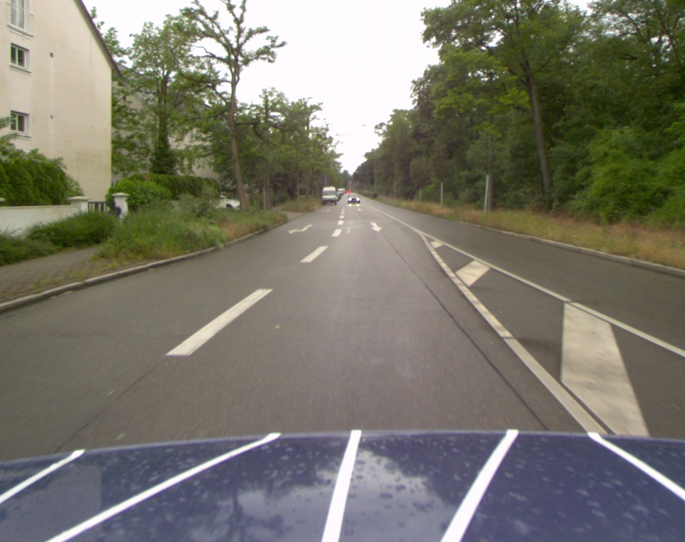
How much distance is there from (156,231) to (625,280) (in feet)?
35.5

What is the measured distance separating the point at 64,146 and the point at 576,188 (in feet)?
85.0

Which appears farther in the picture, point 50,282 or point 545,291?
point 50,282

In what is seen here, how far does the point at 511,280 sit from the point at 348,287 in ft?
10.5

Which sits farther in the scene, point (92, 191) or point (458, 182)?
point (458, 182)

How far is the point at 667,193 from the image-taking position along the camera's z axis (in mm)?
18763

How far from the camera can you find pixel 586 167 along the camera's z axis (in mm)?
23773

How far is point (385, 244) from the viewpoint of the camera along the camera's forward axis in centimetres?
1448

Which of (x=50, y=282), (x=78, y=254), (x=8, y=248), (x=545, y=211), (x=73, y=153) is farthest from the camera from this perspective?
(x=545, y=211)

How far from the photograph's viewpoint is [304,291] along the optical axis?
7910mm

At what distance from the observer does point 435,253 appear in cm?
1221

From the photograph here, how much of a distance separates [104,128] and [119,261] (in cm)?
1619

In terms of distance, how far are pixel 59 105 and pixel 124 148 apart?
11.7m

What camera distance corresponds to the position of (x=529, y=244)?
49.8 ft

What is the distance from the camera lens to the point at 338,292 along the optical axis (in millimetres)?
7841

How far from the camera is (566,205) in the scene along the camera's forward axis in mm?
25055

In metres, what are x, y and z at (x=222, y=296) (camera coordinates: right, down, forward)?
(-1.94, 0.38, 7.77)

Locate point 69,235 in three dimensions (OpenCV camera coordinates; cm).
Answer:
(-740, -101, 1284)

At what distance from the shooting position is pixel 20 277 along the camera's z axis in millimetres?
9402

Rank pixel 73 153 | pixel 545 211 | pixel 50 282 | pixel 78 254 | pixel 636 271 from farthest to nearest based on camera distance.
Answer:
pixel 545 211 → pixel 73 153 → pixel 78 254 → pixel 636 271 → pixel 50 282

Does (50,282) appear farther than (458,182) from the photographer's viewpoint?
No

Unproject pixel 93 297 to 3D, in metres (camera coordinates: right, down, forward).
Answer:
(-4.13, 0.40, 8.00)

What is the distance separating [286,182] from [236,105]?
3907 cm
